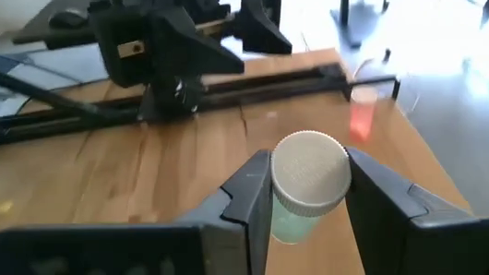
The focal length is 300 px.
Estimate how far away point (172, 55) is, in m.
0.240
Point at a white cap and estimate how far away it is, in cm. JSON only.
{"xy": [311, 174], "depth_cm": 9.2}
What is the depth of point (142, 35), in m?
0.235
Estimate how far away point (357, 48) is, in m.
2.414
